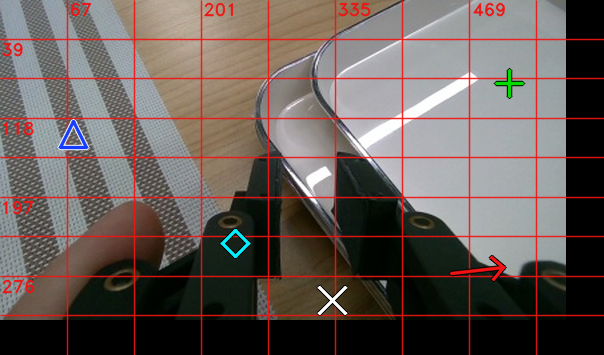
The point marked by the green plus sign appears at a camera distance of 16.1 cm.
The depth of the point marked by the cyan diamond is 6.1 cm.
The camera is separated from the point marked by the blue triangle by 13.5 cm.
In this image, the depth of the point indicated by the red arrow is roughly 10.0 cm.
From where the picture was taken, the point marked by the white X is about 10.9 cm away.
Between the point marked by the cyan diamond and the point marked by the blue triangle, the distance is 12.0 cm.
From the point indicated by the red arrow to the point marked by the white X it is 6.1 cm.
